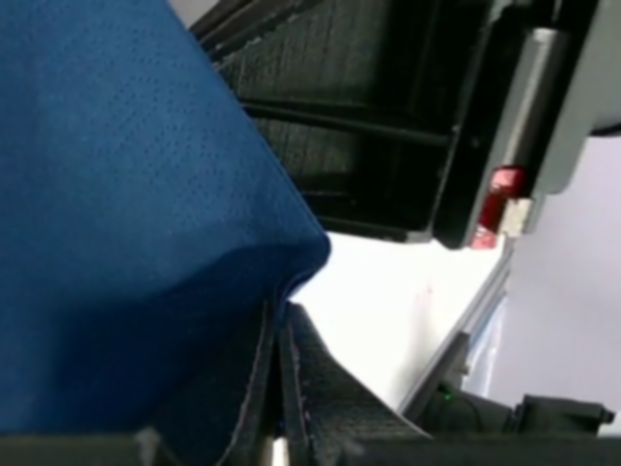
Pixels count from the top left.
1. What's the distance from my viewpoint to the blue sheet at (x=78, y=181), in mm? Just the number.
120
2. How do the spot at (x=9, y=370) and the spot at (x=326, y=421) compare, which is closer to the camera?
spot at (x=326, y=421)
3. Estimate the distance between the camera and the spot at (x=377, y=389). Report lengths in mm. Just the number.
419
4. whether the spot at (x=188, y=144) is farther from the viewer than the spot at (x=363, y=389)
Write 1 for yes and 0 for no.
1
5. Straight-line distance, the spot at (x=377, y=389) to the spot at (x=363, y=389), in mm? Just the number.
333
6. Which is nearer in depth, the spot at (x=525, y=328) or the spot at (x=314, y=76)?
spot at (x=314, y=76)
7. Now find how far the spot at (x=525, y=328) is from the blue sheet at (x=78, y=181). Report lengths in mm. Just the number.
782
